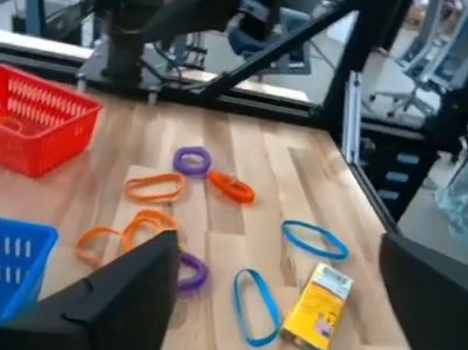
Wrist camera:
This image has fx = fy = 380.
Q1. Drawing a vertical divider line midway between the purple coil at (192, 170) and the yellow crayon pack, which side of it is the purple coil on, left or right?
A. right
B. left
A1. B

Q2. Sorting objects by depth in ascending order, with depth measured from the camera, which comes last, the yellow crayon pack or the purple coil?
A. the yellow crayon pack
B. the purple coil
A2. B

Q3. Which side edge of the image is the purple coil not nearer to than the yellow crayon pack, left or right?
A. left
B. right
A3. B

Q4. For a loop over y counting up from 0 in top-left-origin pixel coordinates, which is reached first, the purple coil or the yellow crayon pack?
A. the yellow crayon pack
B. the purple coil
A4. B

Q5. If the robot must leave behind whichever item appears nearer the bottom of the photo, which of the yellow crayon pack or the purple coil does it take?
A. the yellow crayon pack
B. the purple coil
A5. B

